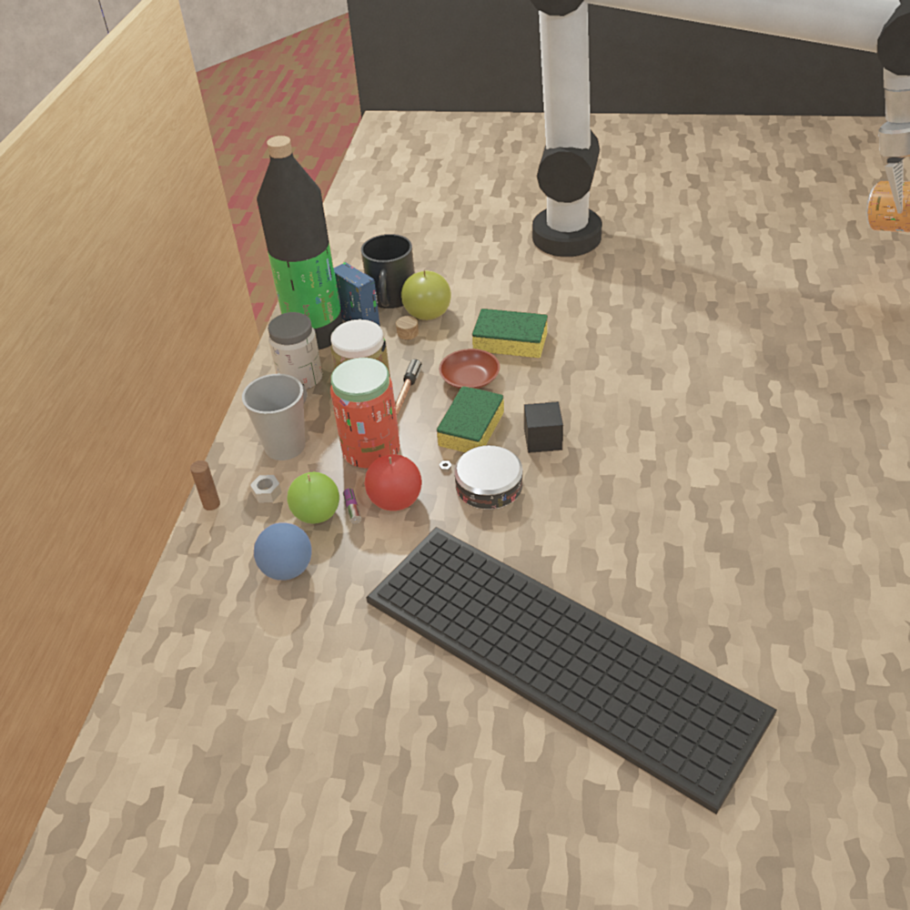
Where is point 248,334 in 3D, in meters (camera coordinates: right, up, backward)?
(-0.515, 0.301, -2.471)

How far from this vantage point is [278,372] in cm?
139.0

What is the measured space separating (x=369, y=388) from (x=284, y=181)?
0.32m

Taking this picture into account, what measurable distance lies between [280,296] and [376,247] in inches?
7.89

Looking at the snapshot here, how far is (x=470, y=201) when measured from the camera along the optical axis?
1763 millimetres

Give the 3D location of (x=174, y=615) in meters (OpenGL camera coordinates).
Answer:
(-0.321, -0.184, -1.132)

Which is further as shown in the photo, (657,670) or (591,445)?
(591,445)

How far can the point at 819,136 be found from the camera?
1.87 m

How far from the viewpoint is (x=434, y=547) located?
1.16 meters

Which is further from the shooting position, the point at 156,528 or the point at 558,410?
the point at 156,528

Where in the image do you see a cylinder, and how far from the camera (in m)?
[407, 328], 1.468 m

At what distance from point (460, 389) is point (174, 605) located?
0.49 metres

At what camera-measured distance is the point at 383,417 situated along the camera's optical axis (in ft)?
4.04

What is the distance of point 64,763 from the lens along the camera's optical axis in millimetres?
1705

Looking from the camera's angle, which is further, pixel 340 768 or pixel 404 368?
pixel 404 368

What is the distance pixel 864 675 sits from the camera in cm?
102.7

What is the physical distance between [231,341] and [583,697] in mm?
1590

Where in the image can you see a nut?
[264, 484]

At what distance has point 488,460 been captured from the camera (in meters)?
1.24
